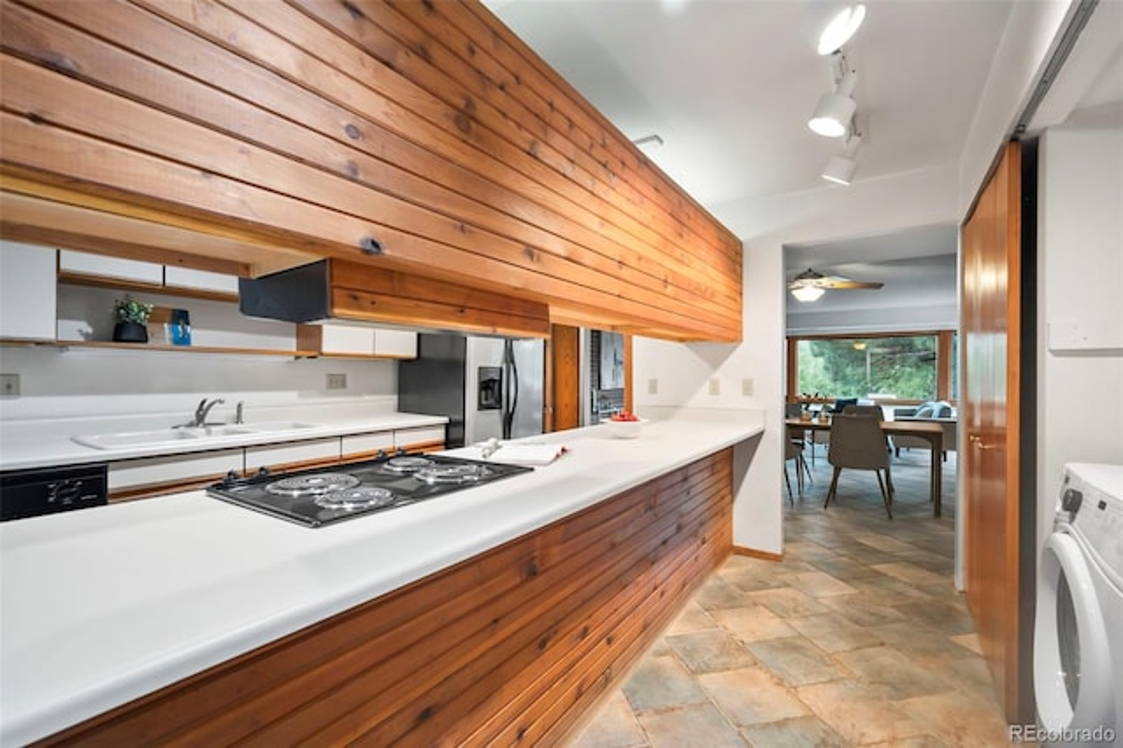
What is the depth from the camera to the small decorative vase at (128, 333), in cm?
264.1
